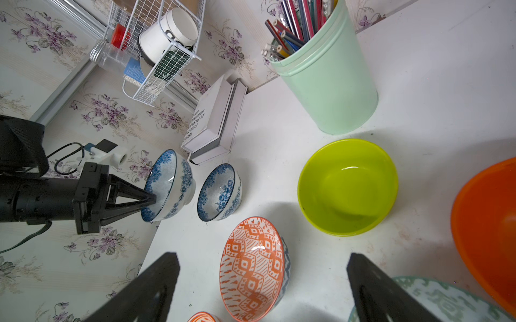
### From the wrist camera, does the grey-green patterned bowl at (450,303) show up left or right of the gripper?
Right.

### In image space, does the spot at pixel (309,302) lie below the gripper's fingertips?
Yes.

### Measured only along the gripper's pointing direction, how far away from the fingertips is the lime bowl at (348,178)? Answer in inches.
5.8 inches.

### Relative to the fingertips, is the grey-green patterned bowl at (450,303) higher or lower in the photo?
Lower.

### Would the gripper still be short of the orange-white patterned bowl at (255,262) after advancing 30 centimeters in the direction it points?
No.

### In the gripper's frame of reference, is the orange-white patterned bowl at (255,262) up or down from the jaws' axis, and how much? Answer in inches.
Down 6.8 inches.

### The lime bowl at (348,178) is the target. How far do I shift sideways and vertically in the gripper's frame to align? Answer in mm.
Right 119 millimeters / down 43 millimeters.

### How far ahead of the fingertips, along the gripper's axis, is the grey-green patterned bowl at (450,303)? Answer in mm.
11 millimeters.

